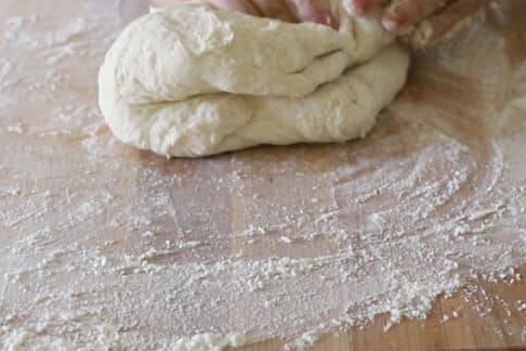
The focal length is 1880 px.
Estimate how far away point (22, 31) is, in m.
1.599
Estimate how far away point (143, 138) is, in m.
1.422
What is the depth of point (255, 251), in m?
1.317
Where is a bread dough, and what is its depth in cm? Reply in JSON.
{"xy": [246, 79], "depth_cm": 143.7}
